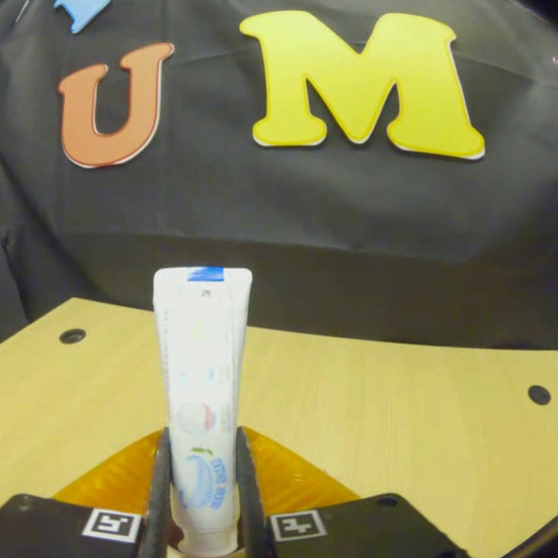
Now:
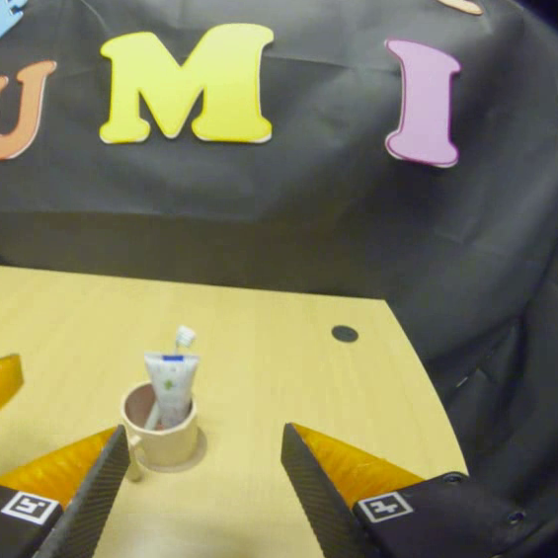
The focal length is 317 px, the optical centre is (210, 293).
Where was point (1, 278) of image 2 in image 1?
[105, 319]
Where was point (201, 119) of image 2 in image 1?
[399, 122]
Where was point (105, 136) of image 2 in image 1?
[260, 137]
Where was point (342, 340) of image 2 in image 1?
[538, 402]
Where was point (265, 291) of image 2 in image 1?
[454, 349]
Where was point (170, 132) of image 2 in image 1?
[356, 136]
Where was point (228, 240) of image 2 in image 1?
[429, 286]
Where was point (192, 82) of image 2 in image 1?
[378, 73]
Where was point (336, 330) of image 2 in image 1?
[531, 391]
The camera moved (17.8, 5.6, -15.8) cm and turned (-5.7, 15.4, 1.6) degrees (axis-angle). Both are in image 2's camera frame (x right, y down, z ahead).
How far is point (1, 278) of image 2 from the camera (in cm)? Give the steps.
Same point in image 1: (105, 319)
Lens distortion: too large to triangulate
Depth by eye ≈ 70.1 cm
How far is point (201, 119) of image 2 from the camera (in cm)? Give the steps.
Same point in image 1: (399, 122)
Lens distortion: too large to triangulate
Depth by eye ≈ 51.1 cm
